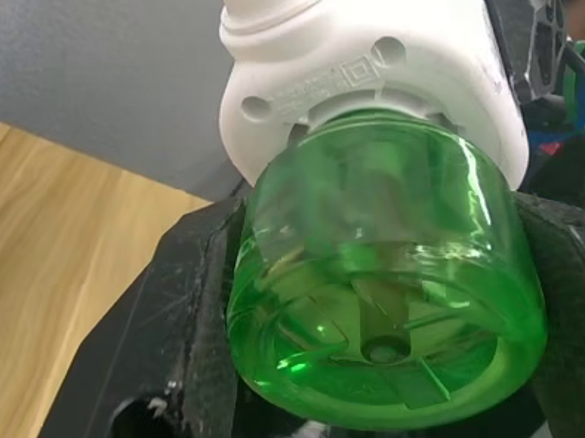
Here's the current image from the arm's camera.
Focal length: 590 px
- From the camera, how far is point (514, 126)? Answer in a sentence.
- From the look of it, point (514, 126) is 10.6 centimeters from the camera.
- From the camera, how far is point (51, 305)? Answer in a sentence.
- From the look of it, point (51, 305) is 39.5 centimeters from the camera.
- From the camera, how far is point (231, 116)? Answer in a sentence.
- From the look of it, point (231, 116) is 10.7 centimeters from the camera.
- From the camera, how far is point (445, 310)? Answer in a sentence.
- From the look of it, point (445, 310) is 7.5 centimeters from the camera.
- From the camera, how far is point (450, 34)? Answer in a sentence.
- From the look of it, point (450, 34) is 9.3 centimeters from the camera.
